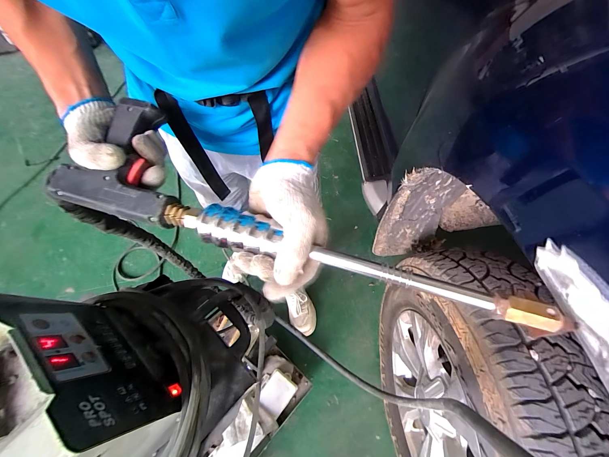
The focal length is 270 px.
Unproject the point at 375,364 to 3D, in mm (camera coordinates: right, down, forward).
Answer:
(261, 498, 998)

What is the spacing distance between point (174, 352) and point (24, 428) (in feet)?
0.541

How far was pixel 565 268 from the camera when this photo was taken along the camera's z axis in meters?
0.237

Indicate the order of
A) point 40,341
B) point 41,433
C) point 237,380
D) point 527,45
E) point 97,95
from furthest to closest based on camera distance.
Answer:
1. point 527,45
2. point 237,380
3. point 97,95
4. point 40,341
5. point 41,433

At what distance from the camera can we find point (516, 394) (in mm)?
367

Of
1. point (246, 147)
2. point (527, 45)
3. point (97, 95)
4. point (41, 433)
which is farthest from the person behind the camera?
point (527, 45)

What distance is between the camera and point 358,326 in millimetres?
1074

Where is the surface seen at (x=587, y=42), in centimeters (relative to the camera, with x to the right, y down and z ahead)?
(52.9, -34.8, 51.0)

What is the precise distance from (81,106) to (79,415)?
1.149 feet

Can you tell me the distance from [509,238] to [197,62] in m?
1.273

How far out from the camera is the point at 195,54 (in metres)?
0.272

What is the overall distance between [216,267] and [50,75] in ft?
3.138

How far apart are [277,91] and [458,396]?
0.609 meters

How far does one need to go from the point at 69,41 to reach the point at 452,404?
70.0cm

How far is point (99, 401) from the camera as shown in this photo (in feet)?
0.922

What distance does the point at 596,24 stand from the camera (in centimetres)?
51.7

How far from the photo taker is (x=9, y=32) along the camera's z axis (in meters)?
0.313

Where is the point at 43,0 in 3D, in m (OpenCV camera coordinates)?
(-0.222, -0.194, 0.232)

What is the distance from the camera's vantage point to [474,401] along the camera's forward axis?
0.422m

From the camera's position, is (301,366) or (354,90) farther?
(301,366)

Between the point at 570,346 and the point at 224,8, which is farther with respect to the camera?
the point at 570,346

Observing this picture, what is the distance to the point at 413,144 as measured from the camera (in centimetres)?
81.8
